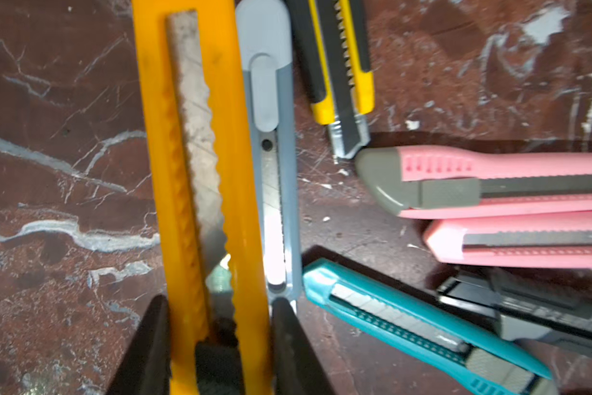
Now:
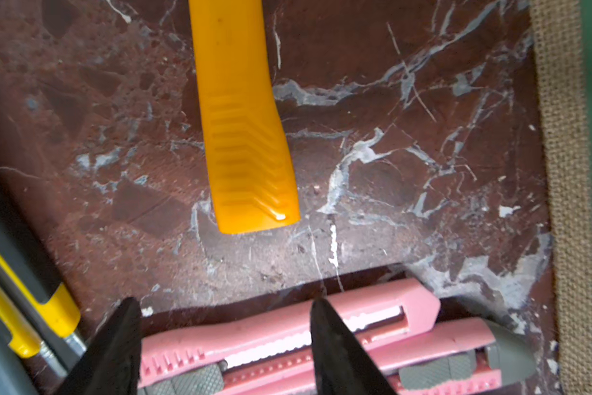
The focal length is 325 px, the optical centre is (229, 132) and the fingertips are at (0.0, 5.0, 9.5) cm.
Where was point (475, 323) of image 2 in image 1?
out of view
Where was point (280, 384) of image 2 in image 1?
[523, 218]
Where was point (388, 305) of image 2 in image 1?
out of view
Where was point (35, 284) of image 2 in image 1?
[363, 52]
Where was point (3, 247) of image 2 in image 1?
[352, 7]
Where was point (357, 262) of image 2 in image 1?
out of view
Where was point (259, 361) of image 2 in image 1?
[510, 193]
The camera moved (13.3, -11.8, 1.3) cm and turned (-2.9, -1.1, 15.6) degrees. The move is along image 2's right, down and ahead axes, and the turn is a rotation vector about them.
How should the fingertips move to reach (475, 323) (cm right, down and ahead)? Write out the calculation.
Same point in image 1: out of view, so can't triangulate
Depth: about 14.7 cm
Right of the camera: about 11.2 cm
Down from the camera: about 8.1 cm
Offset = (right, down, depth) - fingertips = (11.2, 8.1, 14.7) - (0.0, 5.0, 9.5) = (11.2, 3.1, 5.2) cm
Between the fingers? no
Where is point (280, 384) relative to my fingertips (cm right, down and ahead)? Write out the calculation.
Same point in image 1: (523, 218)
Lens distortion: small
Without the rotation = (523, 218) rotated by (2.9, 1.1, -15.6) degrees = (543, 119)
Parallax in y = 119 - 384 = -265 px
Pixels from centre = 119 - 132 = -13 px
Depth = (focal length * move down - pixels from centre * move ahead) / parallax = (325 * (-11.8) - (-13) * 1.3) / (-265) = (-3835 - (-16.9)) / (-265) = -3818.1 / (-265) = 14.4 cm
Right of the camera: about 2.3 cm
Down from the camera: about 10.5 cm
Offset = (right, down, depth) - fingertips = (2.3, 10.5, 14.4) - (0.0, 5.0, 9.5) = (2.3, 5.5, 4.9) cm
Between the fingers? no
